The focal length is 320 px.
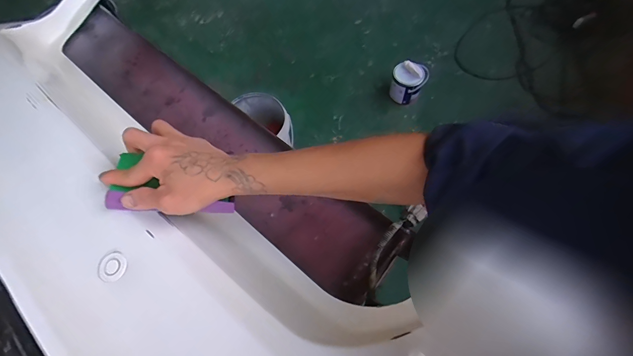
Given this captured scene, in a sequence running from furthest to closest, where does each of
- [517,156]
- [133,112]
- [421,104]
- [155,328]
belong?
[421,104] → [133,112] → [155,328] → [517,156]

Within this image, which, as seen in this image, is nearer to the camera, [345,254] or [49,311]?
[49,311]

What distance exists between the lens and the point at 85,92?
616 millimetres

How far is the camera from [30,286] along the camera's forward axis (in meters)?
0.33

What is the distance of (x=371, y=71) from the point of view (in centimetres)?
181.2

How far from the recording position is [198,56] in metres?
1.94

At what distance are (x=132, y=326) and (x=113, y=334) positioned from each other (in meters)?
0.02

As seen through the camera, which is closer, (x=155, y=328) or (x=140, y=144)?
(x=155, y=328)

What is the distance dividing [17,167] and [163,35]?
1.90 meters

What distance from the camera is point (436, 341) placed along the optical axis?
349 millimetres

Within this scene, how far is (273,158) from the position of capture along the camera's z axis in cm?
33.4

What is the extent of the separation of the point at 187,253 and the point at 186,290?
4.0 centimetres

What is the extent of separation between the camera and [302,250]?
0.57m

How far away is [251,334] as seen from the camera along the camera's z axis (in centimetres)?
29.7

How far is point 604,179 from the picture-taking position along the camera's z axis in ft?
0.77

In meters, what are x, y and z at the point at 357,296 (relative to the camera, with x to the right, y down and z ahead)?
(0.067, 0.197, 0.529)

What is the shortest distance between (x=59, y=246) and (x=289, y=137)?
3.739 ft

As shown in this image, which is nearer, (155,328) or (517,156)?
(517,156)

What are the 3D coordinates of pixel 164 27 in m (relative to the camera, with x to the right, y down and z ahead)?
(-0.953, -0.940, 2.013)

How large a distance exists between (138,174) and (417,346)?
35.7 centimetres

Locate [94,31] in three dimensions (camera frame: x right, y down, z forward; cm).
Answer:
(-58.5, -38.4, 84.2)

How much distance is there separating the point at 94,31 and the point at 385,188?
917 mm

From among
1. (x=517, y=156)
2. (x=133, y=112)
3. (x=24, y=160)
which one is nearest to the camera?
(x=517, y=156)
